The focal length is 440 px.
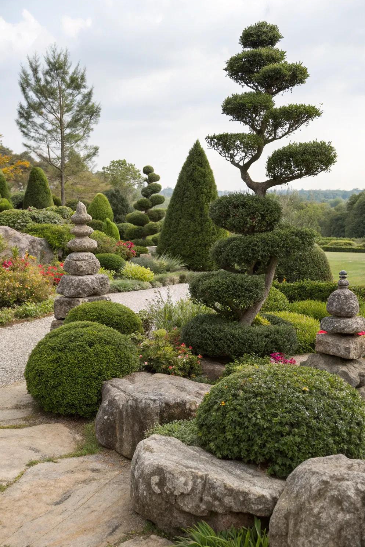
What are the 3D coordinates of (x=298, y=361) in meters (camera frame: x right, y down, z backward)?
(1.76, 1.34, -6.63)

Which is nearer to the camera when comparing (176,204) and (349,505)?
(349,505)

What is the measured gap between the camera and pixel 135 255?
17.3m

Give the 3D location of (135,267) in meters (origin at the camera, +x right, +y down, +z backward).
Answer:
(-1.52, -0.20, -14.07)

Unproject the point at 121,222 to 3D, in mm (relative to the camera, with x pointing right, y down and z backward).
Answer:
(-4033, -3345, -28791)

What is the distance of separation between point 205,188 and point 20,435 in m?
12.3

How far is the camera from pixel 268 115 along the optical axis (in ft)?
19.0

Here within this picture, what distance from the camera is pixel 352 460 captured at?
247cm

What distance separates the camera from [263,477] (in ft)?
9.21

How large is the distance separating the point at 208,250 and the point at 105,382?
36.7ft

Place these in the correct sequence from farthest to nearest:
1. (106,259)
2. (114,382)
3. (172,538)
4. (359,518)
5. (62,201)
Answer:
(62,201) > (106,259) > (114,382) > (172,538) > (359,518)

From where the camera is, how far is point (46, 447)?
4.11 metres

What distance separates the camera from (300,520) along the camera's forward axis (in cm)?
223

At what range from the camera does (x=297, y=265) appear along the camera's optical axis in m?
11.3

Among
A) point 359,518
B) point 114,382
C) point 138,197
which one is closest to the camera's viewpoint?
point 359,518

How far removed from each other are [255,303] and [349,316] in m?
1.25

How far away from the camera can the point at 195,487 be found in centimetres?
259

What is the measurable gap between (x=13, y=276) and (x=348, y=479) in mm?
9644

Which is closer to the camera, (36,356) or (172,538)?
(172,538)

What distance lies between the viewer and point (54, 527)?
2799 millimetres

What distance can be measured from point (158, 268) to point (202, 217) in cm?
240

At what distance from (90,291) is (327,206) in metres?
51.5
